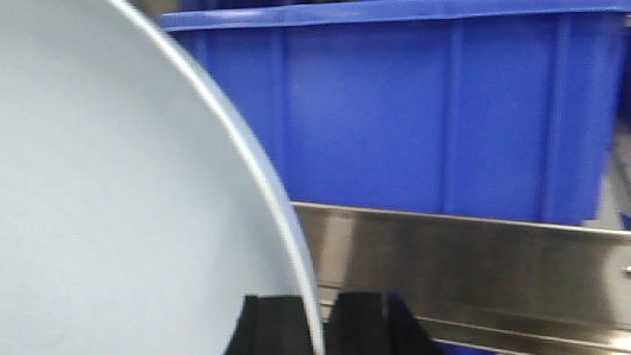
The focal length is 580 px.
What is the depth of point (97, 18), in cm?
12.9
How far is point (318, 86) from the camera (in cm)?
44.2
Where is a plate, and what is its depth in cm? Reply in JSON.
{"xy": [80, 230], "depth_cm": 15.4}
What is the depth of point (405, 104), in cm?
40.7
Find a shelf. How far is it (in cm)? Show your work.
Location: (600, 301)
Edge pixels: (489, 350), (500, 221)
Span in the image = √((500 − 489)² + (350 − 221)²) = 129 px
Physical span ≈ 9.9 cm
Distance from the camera = focal length × physical span / span in the image = 580 × 9.9 / 129 = 44.5 cm
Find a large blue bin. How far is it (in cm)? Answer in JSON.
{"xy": [435, 111], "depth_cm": 40.1}
